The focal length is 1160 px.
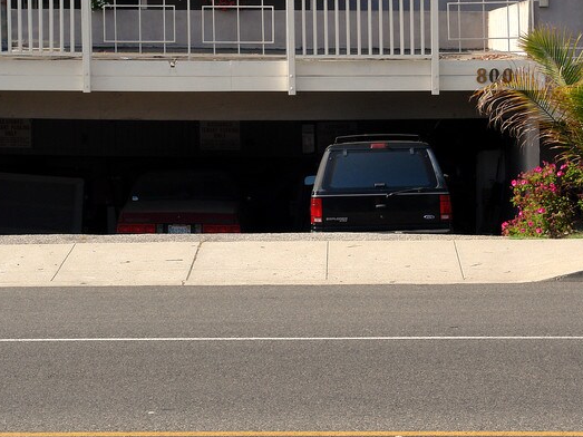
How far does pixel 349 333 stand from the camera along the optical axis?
31.3 feet

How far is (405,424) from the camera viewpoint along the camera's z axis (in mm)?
6788

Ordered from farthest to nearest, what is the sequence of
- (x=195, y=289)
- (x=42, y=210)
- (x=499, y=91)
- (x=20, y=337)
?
(x=42, y=210) > (x=499, y=91) > (x=195, y=289) > (x=20, y=337)

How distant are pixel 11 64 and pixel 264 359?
9930 millimetres

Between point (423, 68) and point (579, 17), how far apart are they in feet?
18.3

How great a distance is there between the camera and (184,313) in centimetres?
1064

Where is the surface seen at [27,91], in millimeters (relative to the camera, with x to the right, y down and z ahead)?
(-4158, -1992, 18251)

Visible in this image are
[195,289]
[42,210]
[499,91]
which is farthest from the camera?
[42,210]

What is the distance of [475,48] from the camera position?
19638 mm

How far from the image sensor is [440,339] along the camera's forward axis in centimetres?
922

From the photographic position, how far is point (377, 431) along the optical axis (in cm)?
663

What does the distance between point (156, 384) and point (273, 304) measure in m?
3.27

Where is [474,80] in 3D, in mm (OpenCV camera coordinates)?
(2760, -2078, 17467)

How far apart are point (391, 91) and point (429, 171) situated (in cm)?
378

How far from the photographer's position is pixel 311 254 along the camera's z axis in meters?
13.5

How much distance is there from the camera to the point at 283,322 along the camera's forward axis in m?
10.1

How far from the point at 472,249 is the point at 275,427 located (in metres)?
7.38

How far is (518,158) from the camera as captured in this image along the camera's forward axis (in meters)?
18.8

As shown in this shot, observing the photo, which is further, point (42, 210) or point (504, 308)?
point (42, 210)

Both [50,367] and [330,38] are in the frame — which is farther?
[330,38]

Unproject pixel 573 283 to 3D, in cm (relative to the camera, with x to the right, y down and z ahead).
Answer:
(290, 67, 1199)

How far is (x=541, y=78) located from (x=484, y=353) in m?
8.73
